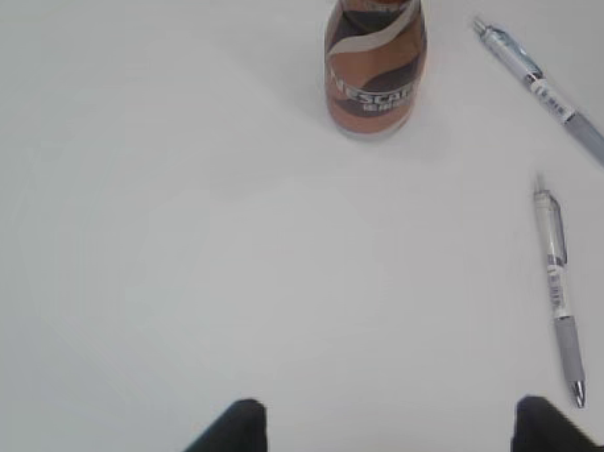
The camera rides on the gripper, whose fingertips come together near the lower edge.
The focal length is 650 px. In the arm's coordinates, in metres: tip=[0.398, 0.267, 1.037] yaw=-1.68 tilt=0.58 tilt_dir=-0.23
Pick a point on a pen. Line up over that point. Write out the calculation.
Pen: pixel (497, 38)
Where the gripper would land: (345, 421)
Error right in the image ≈ 0.097 m
Error up in the image ≈ 0.256 m
Image right, in the arm's axes = (cos(yaw), sin(yaw)) = (cos(-1.68), sin(-1.68)) = (-0.109, -0.994)
Image up, in the arm's axes = (-sin(yaw), cos(yaw)) = (0.994, -0.109)
Move = error right * image right + error up * image up = 0.097 * (-0.109, -0.994) + 0.256 * (0.994, -0.109) = (0.244, -0.124) m
Target = tip + move = (0.398, 0.267) + (0.244, -0.124) = (0.642, 0.143) m
Distance to move = sqrt(0.244^2 + (-0.124)^2) = 0.274 m
Already lined up (within 0.02 m)? 0.274 >= 0.02, so no
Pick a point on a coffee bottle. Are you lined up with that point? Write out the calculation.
Coffee bottle: pixel (376, 25)
Where the gripper would land: (345, 421)
Error right in the image ≈ 0.006 m
Error up in the image ≈ 0.190 m
Image right, in the arm's axes = (cos(yaw), sin(yaw)) = (cos(-1.68), sin(-1.68)) = (-0.109, -0.994)
Image up, in the arm's axes = (-sin(yaw), cos(yaw)) = (0.994, -0.109)
Move = error right * image right + error up * image up = 0.006 * (-0.109, -0.994) + 0.190 * (0.994, -0.109) = (0.188, -0.027) m
Target = tip + move = (0.398, 0.267) + (0.188, -0.027) = (0.586, 0.240) m
Distance to move = sqrt(0.188^2 + (-0.027)^2) = 0.190 m
Lined up (within 0.02 m)? 0.190 >= 0.02, so no
